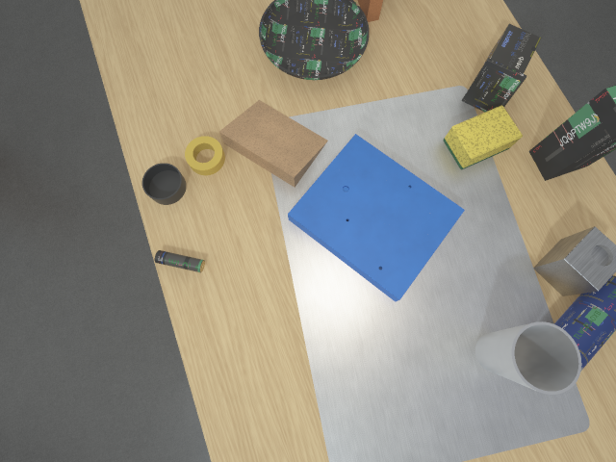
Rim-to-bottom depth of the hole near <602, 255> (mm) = 7 millimeters
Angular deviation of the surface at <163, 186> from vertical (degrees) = 90 deg
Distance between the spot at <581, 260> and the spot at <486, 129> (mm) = 214 millimeters
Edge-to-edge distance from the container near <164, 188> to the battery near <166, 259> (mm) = 70 millimeters
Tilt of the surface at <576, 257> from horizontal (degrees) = 0 deg
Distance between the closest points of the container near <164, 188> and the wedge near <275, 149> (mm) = 79 millimeters
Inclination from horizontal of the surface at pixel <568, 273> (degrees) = 90 deg
